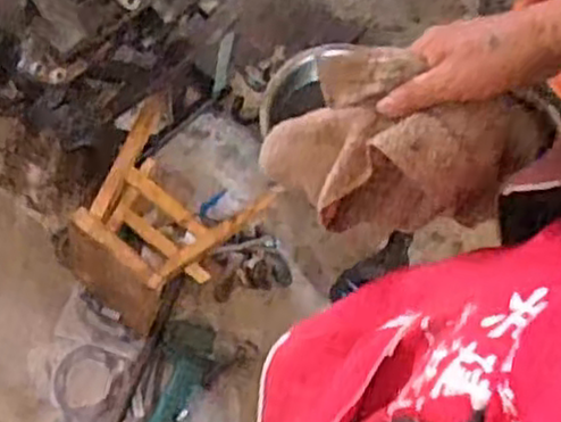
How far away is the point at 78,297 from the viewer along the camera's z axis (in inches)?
52.25

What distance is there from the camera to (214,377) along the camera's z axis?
1297mm

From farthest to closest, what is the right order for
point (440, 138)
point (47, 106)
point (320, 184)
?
1. point (47, 106)
2. point (320, 184)
3. point (440, 138)

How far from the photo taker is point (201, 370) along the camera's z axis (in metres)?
1.297

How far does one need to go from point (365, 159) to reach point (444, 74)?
8.0 centimetres

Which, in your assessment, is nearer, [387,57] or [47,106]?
[387,57]

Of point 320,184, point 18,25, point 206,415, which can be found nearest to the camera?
point 320,184

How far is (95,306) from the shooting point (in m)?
1.332

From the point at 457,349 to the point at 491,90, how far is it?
22.7cm

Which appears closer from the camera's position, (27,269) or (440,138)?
(440,138)

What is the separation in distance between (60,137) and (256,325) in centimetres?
47.4

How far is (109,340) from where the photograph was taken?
51.55 inches

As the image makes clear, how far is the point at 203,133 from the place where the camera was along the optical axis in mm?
1462

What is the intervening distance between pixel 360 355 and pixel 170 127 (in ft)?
2.918

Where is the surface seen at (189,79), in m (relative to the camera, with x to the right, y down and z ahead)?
(-0.165, -0.236, 1.452)

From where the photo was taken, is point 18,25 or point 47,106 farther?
point 47,106

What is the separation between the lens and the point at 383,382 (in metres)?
0.520

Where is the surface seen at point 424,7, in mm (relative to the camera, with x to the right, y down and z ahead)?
(257, -371, 1544)

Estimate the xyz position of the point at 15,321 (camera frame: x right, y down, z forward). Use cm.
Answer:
(-44.0, 18.4, 130.6)

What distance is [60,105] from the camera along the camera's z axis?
1.436 meters

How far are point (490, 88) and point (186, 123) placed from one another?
0.947m

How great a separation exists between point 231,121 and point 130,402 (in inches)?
20.65

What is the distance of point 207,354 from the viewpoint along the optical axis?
1312mm
